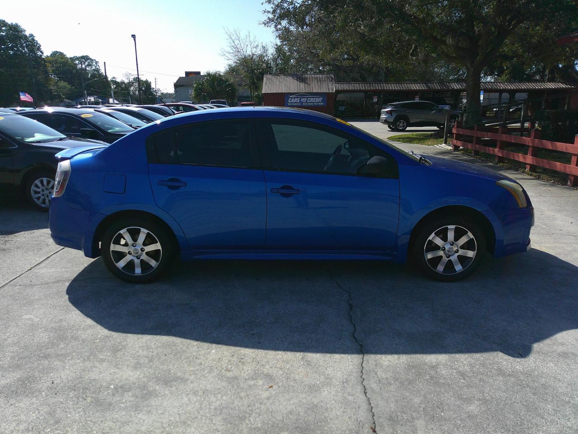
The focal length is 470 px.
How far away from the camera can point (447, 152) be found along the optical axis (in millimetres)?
15953

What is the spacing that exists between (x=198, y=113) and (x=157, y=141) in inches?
20.1

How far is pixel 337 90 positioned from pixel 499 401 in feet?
131

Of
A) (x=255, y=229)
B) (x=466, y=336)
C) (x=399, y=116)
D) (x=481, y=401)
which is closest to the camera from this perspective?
(x=481, y=401)

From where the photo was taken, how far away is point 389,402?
289 cm

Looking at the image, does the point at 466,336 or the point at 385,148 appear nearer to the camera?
the point at 466,336

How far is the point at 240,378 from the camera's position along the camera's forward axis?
313 cm

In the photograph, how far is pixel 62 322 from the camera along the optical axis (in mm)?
3943

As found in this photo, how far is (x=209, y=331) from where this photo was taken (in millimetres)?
3771

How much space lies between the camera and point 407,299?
4.34 meters

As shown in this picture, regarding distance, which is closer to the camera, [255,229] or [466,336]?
[466,336]

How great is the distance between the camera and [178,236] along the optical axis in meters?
4.55

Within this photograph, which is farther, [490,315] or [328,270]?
[328,270]

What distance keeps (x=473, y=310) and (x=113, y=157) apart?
3641mm

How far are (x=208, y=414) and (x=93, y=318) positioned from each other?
5.71 ft

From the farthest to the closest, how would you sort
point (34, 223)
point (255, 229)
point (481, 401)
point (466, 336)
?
point (34, 223) → point (255, 229) → point (466, 336) → point (481, 401)

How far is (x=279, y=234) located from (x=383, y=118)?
950 inches

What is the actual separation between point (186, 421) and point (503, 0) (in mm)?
17029

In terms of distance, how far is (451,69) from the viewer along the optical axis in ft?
170

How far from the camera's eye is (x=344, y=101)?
4112 cm

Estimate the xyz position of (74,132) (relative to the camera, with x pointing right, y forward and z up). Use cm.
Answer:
(-471, 1020, 185)

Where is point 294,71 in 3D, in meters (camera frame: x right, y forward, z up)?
(0.54, 49.66, 15.48)

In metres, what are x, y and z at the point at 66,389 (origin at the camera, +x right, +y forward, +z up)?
(-1.45, 3.02, -1.12)
